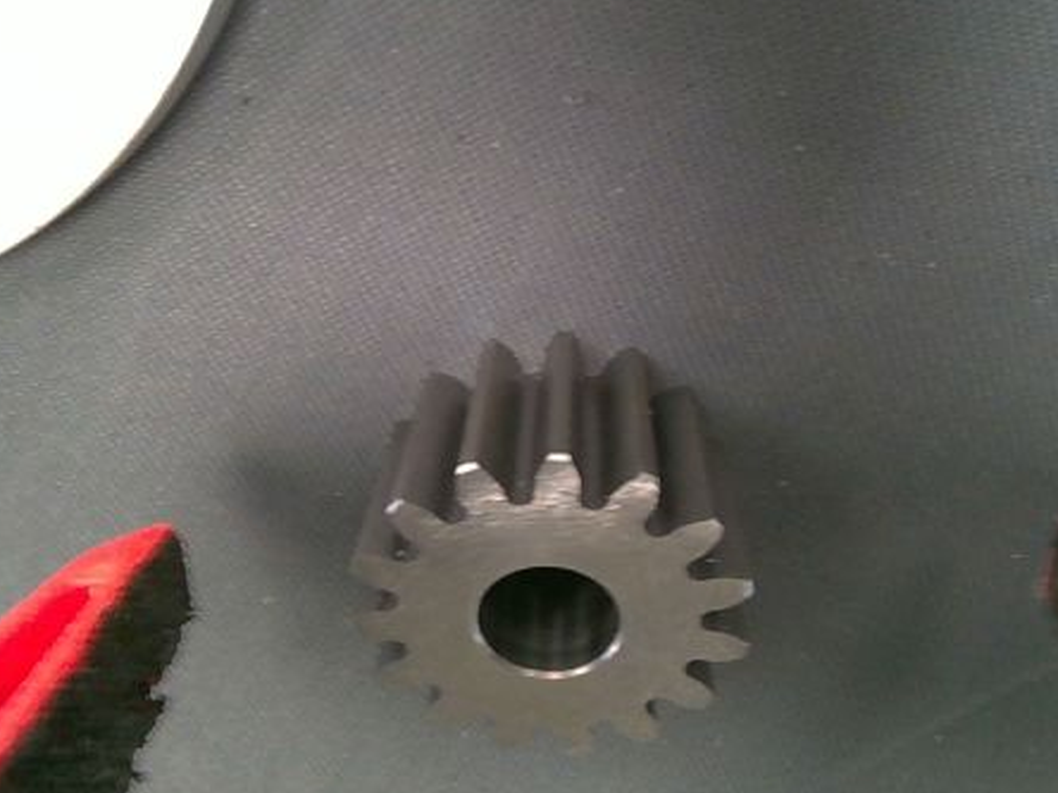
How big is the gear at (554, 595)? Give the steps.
Physical size ~ 4.0 cm
Endpoints: (527, 377), (574, 746)
Size in the image = sqrt((574 - 527)**2 + (746 - 377)**2) = 372 px
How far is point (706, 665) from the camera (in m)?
0.095
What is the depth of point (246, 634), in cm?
13.0
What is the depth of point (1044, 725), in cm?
13.3
